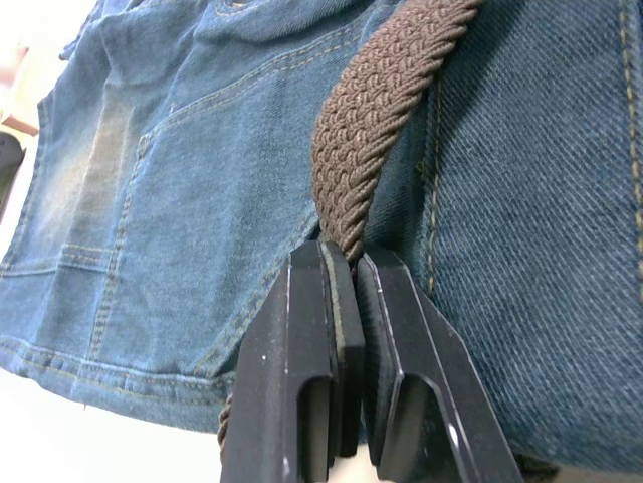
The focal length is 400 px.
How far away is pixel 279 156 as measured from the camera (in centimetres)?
16.1

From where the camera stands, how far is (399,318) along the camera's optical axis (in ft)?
0.212

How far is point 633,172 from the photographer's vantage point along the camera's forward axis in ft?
0.243

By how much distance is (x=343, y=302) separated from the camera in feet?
0.224

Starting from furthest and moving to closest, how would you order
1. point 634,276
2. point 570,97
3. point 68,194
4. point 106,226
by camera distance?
1. point 68,194
2. point 106,226
3. point 570,97
4. point 634,276

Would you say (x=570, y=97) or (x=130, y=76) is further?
(x=130, y=76)

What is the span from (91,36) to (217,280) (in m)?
0.275

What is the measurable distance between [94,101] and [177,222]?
8.39 inches

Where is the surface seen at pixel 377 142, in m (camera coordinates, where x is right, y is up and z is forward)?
(0.013, 0.021, 0.086)

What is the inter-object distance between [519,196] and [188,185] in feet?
0.544

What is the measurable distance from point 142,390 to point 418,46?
0.170m

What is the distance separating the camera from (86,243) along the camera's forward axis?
0.847ft

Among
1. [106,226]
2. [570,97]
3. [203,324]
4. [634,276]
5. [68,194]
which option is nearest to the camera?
[634,276]

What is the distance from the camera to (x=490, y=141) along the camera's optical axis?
0.094m

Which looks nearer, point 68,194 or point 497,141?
point 497,141

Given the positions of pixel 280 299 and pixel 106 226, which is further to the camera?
pixel 106 226

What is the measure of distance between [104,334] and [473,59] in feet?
0.695

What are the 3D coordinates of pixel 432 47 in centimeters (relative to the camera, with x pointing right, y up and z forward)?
(2.6, 4.4, 9.0)

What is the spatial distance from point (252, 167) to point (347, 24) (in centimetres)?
6.9

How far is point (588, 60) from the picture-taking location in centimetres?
8.5

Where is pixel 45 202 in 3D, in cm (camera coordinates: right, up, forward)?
(-24.4, 3.3, 35.2)

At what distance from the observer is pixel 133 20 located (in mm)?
283

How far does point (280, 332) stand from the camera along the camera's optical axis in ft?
0.202
